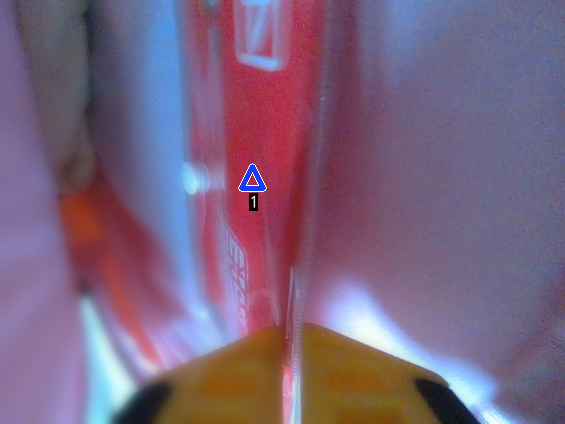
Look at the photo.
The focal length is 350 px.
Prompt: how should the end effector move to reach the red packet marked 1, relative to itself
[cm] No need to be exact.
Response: left by 1, then up by 3, then forward by 5

